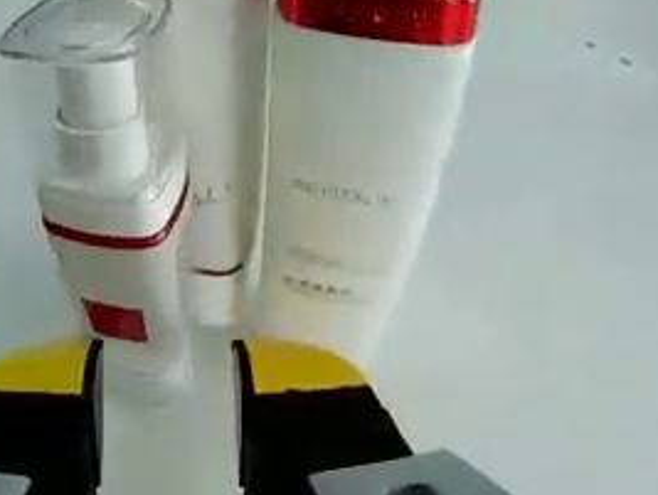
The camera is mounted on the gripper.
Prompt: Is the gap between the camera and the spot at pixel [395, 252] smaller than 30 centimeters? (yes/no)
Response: yes

